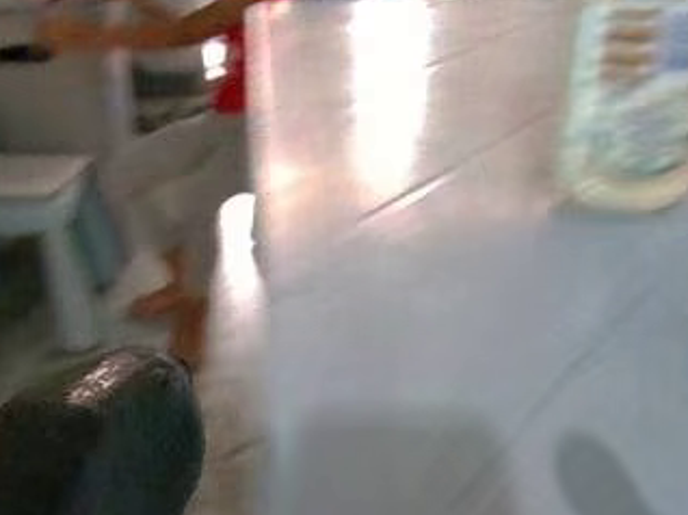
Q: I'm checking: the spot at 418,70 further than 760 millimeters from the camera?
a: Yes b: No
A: b: No
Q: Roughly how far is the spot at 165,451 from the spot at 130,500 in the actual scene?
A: 10 millimeters.
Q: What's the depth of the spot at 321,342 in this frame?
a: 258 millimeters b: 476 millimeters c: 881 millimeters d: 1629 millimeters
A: a: 258 millimeters
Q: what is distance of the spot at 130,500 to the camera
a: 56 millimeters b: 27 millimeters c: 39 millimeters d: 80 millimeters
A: d: 80 millimeters
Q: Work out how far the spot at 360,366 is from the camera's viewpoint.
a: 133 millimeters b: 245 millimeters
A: b: 245 millimeters
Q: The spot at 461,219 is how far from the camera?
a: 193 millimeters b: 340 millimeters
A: b: 340 millimeters
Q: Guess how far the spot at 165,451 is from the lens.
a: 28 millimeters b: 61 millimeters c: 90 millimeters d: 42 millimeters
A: c: 90 millimeters
